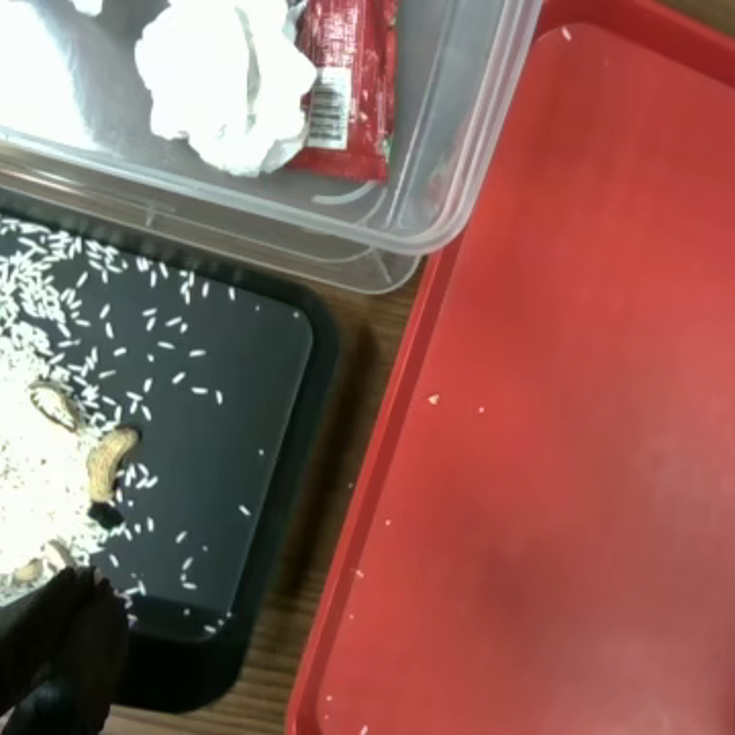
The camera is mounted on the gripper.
Give the up/down error between the gripper's forward axis and the red wrapper, measured in the wrist camera view.

Moving 3.0 in up aligns it.

Estimate the camera's range to the red wrapper.

The red wrapper sits about 10.8 in away.

The red wrapper: left or right of the hand?

Going by the photo, left.

How deep is the black tray near [223, 452] relative to the fingertips, in the gripper's pointing direction?

About 7.2 in, forward only.

do i go right to grab the black tray near [223, 452]? (yes/no)

No

Where along the depth axis is the red plastic serving tray near [699, 297], counting from the camera?

Estimated at 13.5 in.

